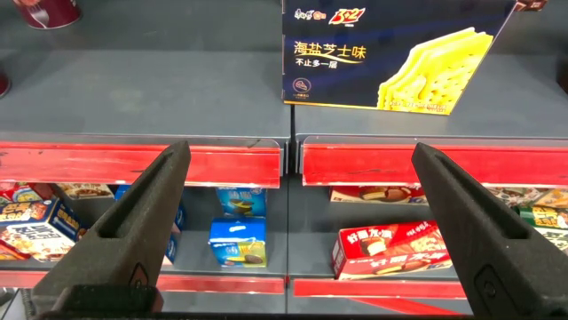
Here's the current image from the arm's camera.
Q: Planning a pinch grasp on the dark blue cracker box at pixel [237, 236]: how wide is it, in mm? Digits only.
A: 96
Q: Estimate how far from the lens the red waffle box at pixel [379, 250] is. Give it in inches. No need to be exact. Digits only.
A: 20
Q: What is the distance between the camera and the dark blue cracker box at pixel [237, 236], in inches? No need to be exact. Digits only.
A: 20
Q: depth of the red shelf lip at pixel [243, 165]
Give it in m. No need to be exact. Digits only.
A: 0.26
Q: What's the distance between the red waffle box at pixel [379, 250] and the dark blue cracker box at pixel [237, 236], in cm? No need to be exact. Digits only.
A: 25
